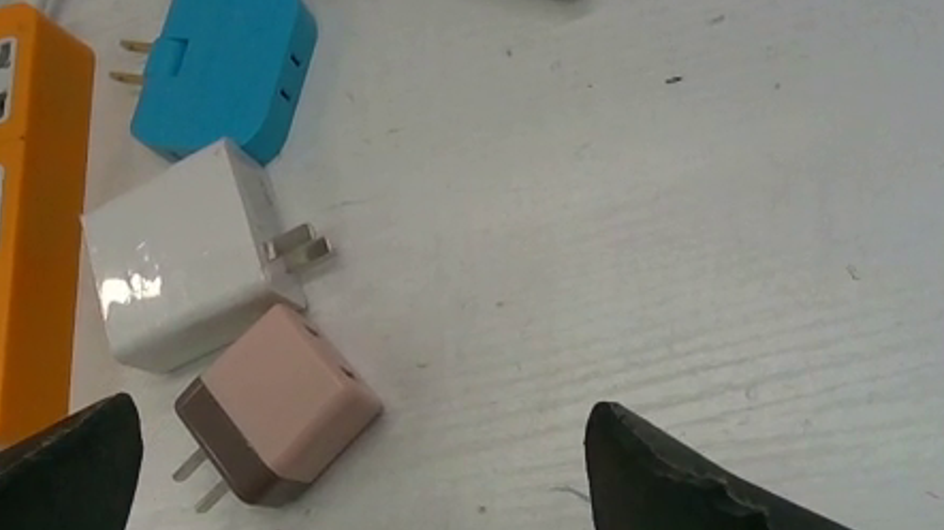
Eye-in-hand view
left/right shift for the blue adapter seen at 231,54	0.050 meters left.
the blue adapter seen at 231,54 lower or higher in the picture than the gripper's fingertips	Higher.
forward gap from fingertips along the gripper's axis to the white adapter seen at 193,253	0.094 meters.
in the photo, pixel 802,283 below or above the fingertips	Above.
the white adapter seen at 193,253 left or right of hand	Left.
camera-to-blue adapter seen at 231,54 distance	0.279 meters.
